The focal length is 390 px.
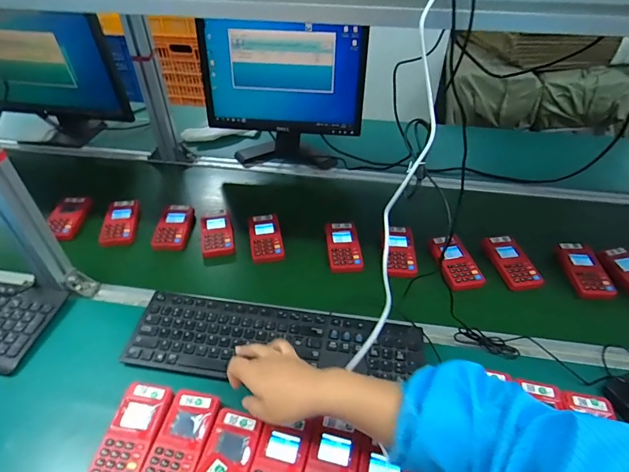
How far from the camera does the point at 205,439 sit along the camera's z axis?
0.48m

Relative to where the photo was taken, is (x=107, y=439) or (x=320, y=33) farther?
(x=320, y=33)

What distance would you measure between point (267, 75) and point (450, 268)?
57.7 centimetres

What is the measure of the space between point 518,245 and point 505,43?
97.2 centimetres

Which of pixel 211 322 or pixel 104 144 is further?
pixel 104 144

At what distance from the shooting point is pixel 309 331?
0.60 metres

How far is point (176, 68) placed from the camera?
5.711 ft

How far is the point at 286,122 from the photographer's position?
94.2 centimetres

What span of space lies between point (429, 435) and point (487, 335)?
0.28 m

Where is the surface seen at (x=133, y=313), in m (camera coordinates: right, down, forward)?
(-0.295, 0.127, 0.641)

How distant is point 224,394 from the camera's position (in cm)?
52.8

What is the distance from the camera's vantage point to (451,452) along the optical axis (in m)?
0.36

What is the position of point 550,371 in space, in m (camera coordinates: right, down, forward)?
(0.331, 0.190, 0.551)

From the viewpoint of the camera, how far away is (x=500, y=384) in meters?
0.40

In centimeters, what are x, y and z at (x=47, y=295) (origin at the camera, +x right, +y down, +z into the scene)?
(-44.2, 9.9, 64.9)

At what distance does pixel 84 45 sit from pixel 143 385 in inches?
30.49

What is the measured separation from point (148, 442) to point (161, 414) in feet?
0.11

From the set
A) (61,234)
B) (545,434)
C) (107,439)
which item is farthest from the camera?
(61,234)

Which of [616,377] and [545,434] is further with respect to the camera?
[616,377]

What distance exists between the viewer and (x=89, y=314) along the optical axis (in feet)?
2.09

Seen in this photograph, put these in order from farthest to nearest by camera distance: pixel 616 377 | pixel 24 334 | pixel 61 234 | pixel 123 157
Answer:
pixel 123 157, pixel 61 234, pixel 24 334, pixel 616 377

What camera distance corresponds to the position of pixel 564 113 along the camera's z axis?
1.31 metres

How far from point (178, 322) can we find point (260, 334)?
0.427 feet
